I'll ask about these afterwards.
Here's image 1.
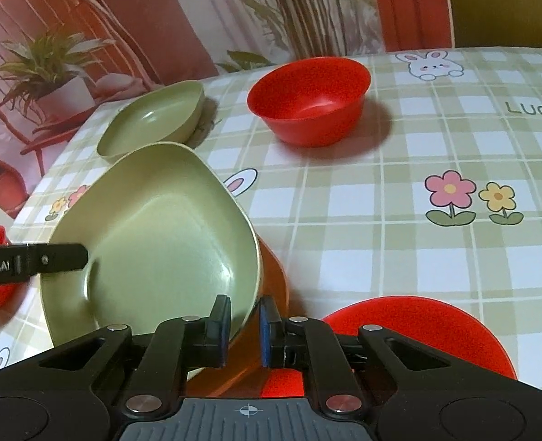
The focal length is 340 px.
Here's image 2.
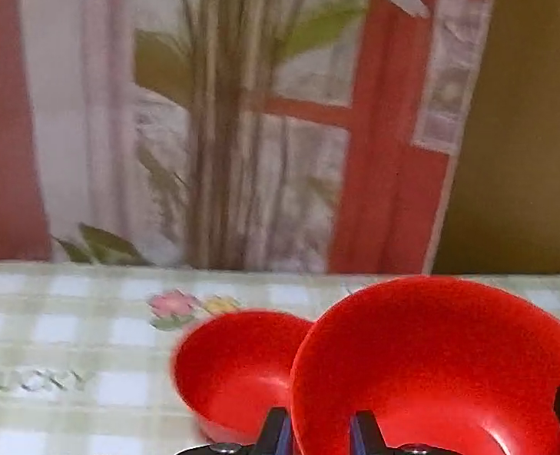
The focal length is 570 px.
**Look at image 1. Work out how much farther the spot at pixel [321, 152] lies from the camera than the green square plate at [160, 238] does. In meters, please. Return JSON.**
{"result_m": 0.116}

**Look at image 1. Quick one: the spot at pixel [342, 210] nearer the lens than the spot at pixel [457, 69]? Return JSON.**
{"result": true}

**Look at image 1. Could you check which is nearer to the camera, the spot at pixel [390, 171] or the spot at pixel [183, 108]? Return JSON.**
{"result": "spot at pixel [390, 171]"}

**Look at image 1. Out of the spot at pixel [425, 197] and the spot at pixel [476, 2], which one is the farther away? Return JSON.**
{"result": "spot at pixel [476, 2]"}

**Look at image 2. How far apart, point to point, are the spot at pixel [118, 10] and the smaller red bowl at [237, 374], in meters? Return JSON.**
{"result_m": 0.298}

